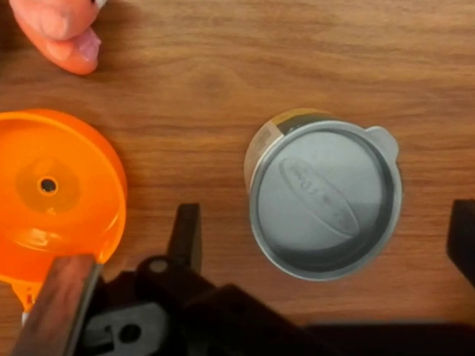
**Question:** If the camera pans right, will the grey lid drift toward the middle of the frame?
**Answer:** yes

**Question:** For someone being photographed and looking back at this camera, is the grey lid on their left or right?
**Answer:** left

